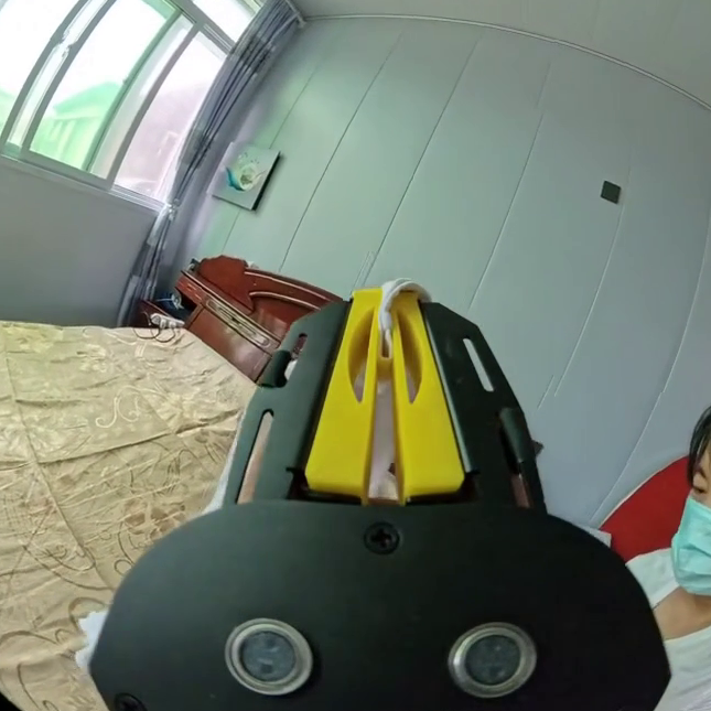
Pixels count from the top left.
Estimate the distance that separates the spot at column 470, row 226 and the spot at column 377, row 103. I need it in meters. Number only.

1.39

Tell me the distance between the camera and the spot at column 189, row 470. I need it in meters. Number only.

1.29

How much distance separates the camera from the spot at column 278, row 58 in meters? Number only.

2.37

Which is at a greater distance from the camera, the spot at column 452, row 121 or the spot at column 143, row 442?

spot at column 452, row 121

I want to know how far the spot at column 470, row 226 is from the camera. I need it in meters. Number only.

1.86

